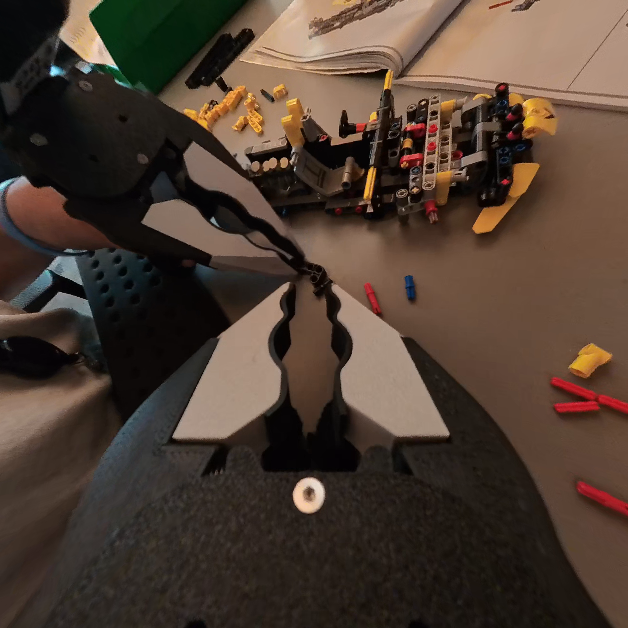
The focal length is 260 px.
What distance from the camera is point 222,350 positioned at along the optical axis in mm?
90

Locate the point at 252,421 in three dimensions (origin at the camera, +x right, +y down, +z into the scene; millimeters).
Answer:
(-16, 27, 67)

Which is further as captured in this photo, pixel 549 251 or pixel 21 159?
pixel 549 251

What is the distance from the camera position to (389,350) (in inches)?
3.52

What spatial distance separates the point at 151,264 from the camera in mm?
243

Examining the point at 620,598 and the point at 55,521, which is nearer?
the point at 620,598

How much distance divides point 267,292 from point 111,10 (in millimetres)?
460

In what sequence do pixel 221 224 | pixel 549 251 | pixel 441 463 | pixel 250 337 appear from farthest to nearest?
pixel 221 224
pixel 549 251
pixel 250 337
pixel 441 463

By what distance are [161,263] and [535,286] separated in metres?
0.280

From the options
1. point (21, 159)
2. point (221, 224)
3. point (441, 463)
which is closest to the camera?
point (441, 463)

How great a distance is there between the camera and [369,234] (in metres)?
0.199

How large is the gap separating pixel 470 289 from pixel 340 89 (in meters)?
0.253

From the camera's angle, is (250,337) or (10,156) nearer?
(250,337)

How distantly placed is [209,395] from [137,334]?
18.3 cm

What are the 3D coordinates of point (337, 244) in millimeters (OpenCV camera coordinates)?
(18, -54, 206)

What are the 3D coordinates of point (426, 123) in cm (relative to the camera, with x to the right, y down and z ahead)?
(8.0, -13.5, 18.7)

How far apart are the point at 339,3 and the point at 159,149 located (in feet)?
1.182

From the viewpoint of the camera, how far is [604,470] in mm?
114

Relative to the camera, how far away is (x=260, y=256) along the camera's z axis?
0.585 ft

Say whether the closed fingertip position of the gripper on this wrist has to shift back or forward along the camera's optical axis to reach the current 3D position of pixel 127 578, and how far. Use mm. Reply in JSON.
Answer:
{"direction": "back", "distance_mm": 112}

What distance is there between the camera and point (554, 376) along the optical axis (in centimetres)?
12.9

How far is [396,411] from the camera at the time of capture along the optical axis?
2.73 inches

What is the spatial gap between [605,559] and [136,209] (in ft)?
0.888

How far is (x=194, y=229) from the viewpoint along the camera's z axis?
0.161 metres

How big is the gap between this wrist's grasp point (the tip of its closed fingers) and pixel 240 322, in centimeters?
6.0

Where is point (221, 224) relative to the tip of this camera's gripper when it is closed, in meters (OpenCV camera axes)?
(-0.073, -0.057, 0.059)

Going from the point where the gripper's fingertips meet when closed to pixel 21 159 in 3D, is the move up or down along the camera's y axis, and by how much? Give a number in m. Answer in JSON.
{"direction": "up", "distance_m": 0.059}
